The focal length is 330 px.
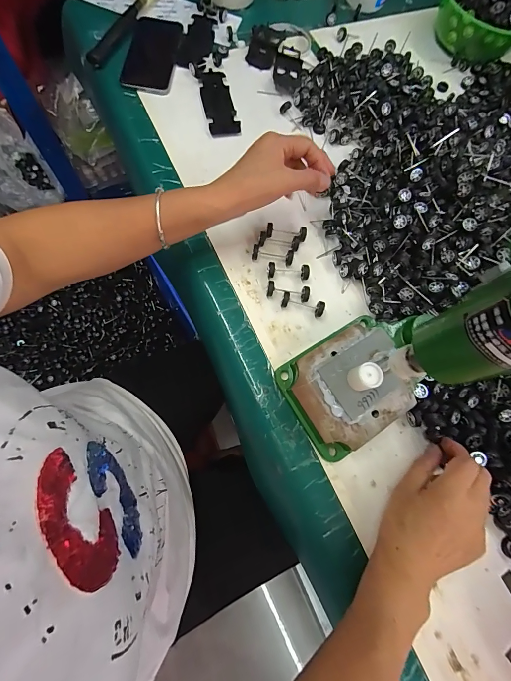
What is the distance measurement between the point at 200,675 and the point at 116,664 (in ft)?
3.433

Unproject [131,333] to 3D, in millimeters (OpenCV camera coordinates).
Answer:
(-385, -31, 1002)

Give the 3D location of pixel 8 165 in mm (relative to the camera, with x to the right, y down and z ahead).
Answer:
(-798, -572, 991)

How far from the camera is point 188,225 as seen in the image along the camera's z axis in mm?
332

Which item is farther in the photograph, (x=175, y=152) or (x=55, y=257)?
(x=175, y=152)

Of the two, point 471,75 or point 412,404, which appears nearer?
point 412,404

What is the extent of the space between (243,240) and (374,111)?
304 mm

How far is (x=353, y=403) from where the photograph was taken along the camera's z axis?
0.352 m

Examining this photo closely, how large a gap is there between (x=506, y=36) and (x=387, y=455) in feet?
2.370

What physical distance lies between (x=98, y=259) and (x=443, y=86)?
0.666m

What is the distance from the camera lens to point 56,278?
1.053ft

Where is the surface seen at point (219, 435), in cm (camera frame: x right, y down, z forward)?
(-12.7, 31.6, 115.4)

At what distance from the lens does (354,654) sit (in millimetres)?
286

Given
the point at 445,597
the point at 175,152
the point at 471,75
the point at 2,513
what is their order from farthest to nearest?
the point at 471,75, the point at 175,152, the point at 445,597, the point at 2,513

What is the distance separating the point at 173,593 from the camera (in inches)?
16.20

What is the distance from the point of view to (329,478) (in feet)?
1.214

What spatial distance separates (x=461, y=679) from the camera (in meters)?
0.341

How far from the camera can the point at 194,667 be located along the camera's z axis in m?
1.003

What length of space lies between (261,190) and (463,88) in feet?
1.749

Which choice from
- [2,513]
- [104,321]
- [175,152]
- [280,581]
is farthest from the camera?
[280,581]

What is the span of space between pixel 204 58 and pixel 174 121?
0.436ft

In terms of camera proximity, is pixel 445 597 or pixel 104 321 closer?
pixel 445 597

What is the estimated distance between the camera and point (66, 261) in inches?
12.46
